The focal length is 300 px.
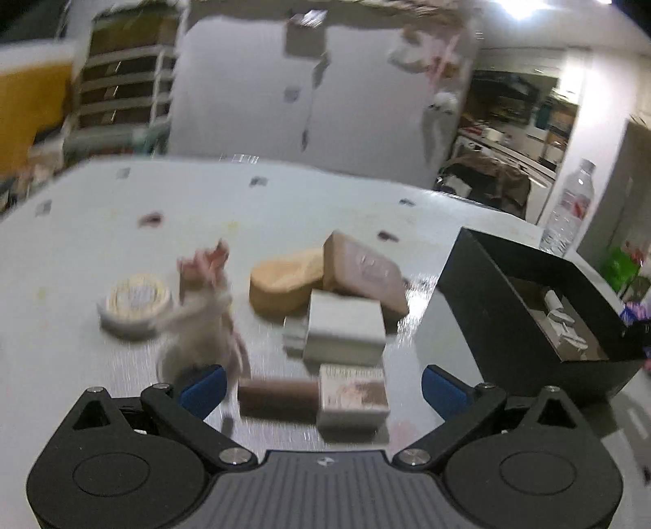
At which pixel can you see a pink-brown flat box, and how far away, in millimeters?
(366,273), 234 millimeters

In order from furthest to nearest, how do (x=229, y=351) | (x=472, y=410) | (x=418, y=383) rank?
(x=418, y=383)
(x=229, y=351)
(x=472, y=410)

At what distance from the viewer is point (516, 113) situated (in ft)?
7.252

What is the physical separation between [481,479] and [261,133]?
3.958 ft

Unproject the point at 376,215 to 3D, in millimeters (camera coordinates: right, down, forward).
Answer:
(74, -118, 422)

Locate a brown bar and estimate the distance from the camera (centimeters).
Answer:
(277, 397), 15.7 centimeters

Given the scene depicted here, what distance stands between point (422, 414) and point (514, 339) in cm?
8.4

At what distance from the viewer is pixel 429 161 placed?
1.122m

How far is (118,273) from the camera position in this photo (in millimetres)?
222

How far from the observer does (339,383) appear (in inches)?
6.43

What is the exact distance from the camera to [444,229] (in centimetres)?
44.1

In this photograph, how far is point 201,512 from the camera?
4.2cm

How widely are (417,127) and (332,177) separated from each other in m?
0.762

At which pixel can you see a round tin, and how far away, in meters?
[136, 303], 0.181 meters

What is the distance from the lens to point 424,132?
40.87 inches

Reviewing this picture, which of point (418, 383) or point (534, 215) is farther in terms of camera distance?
point (534, 215)

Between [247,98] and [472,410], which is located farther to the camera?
[247,98]

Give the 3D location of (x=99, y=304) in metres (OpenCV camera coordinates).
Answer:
(-0.160, 0.005, 0.173)

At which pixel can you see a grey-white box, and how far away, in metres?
[346, 330], 0.188 metres

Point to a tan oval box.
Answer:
(285, 281)

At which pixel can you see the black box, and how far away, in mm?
(529, 318), 170 mm

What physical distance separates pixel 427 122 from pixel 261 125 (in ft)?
2.123

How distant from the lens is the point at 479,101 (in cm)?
251.8
